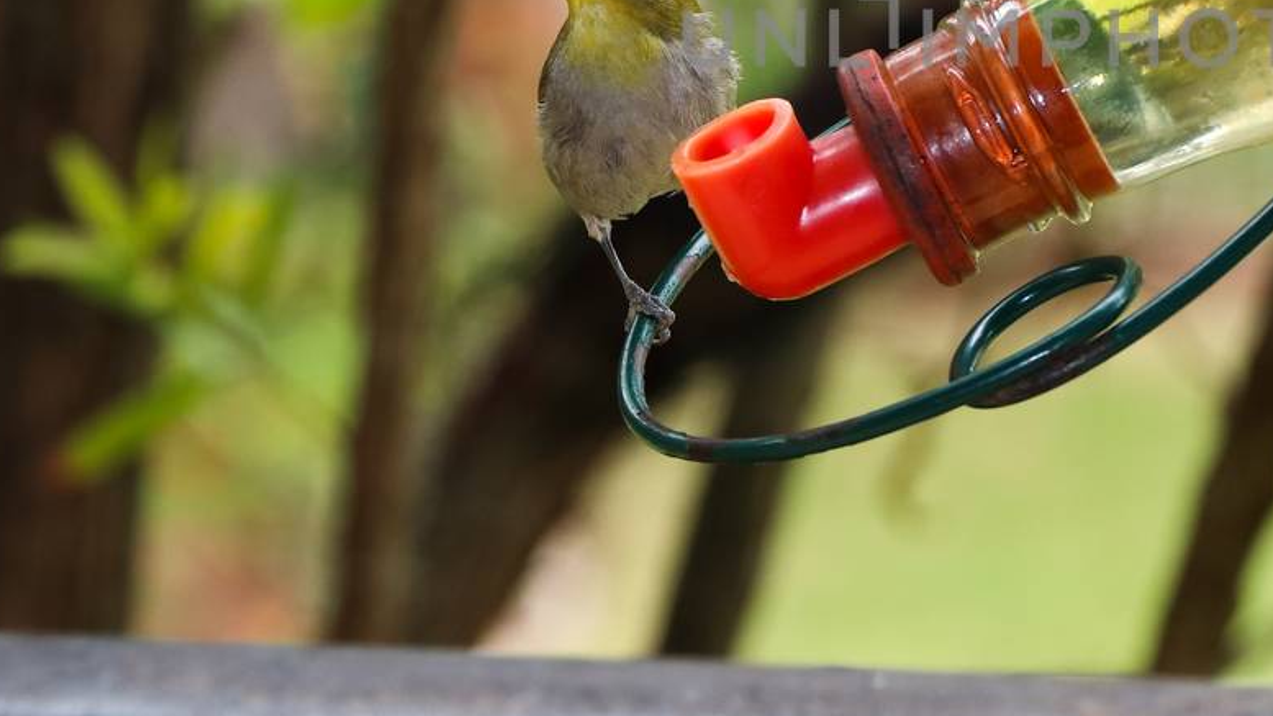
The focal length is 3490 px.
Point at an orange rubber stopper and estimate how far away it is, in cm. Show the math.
Pixel: (785, 200)
Opposite edges: (685, 140), (878, 258)
Size in pixels = sqrt((878 - 685)^2 + (258 - 140)^2) = 226 px
Real size ≈ 3.9 cm
Distance from the camera = focal length * real size / size in pixels = 3490 * 3.9 / 226 = 60.2 cm
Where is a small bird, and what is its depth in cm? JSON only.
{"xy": [625, 77], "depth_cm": 58.6}
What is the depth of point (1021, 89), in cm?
61.5
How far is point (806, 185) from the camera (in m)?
0.603
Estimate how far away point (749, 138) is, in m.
0.594
